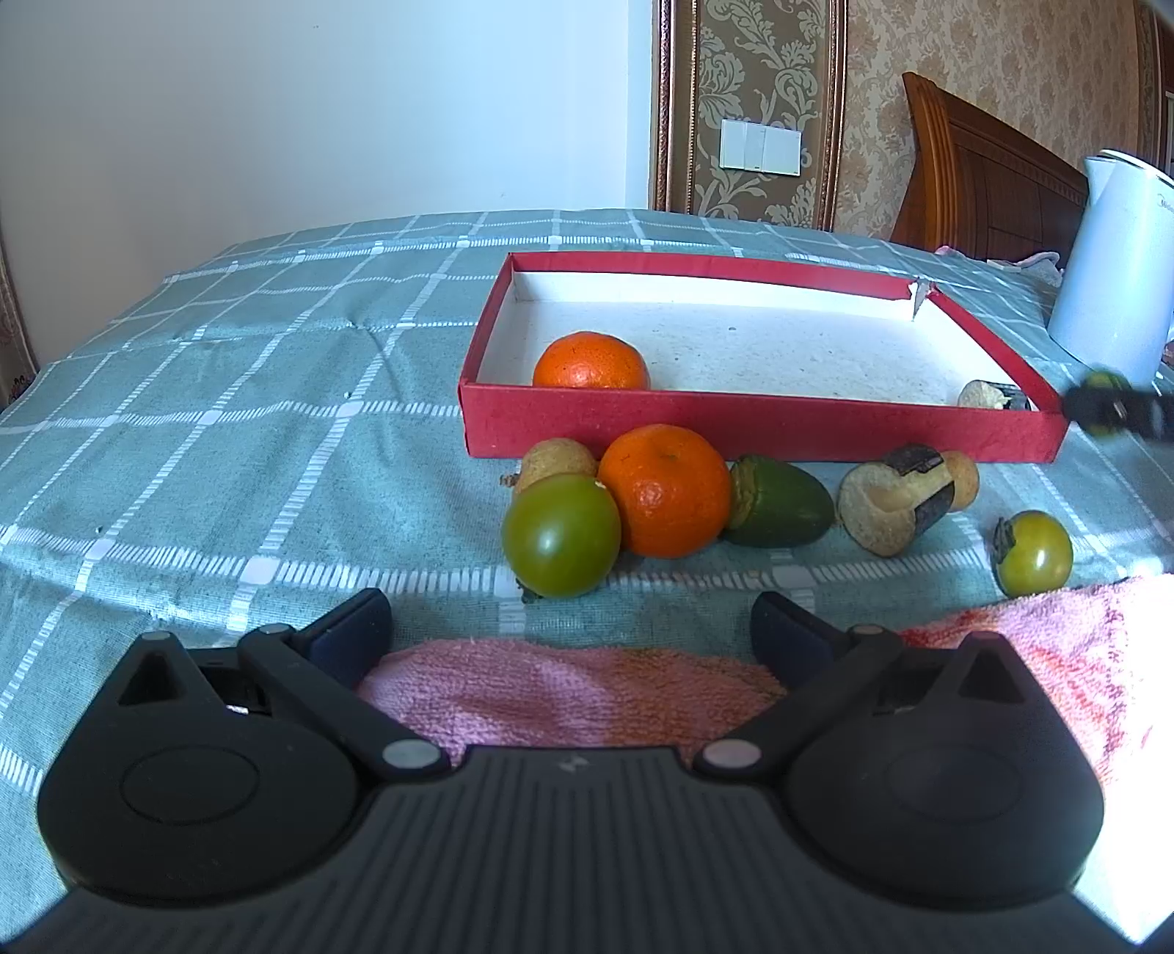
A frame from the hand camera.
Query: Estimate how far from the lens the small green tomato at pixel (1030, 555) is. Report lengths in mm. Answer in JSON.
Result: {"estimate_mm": 140}
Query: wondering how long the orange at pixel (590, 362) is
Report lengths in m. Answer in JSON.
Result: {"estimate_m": 0.041}
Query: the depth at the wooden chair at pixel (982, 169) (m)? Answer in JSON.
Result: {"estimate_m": 0.886}
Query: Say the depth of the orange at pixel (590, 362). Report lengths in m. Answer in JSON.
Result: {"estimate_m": 0.202}
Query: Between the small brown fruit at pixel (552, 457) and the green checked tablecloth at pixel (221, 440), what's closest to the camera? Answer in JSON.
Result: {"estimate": "small brown fruit"}
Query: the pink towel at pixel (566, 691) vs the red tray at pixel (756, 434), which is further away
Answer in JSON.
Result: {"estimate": "red tray"}
